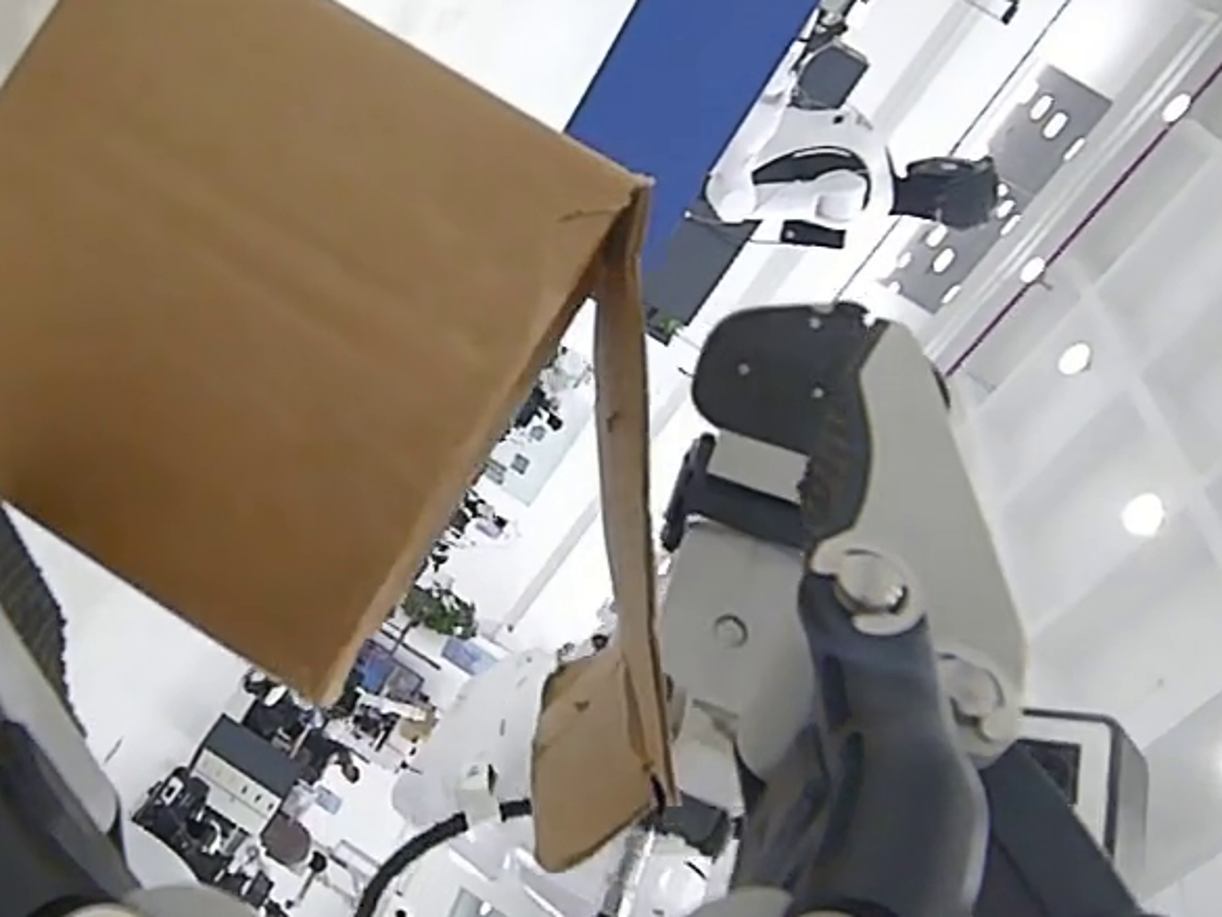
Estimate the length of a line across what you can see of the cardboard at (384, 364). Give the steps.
Actual span ~ 7.9 cm
Edges: (204, 632), (544, 127)
Apparent span = sqrt((544 - 204)**2 + (632 - 127)**2) = 609 px
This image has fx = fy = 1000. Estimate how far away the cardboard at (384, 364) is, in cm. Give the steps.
Depth = focal length * actual span / apparent span = 1000 * 7.9 / 609 = 13.0 cm
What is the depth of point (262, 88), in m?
0.13
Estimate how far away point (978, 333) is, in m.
7.67
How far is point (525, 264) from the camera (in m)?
0.13
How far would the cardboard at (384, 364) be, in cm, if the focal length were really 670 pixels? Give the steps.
Depth = focal length * actual span / apparent span = 670 * 7.9 / 609 = 8.7 cm
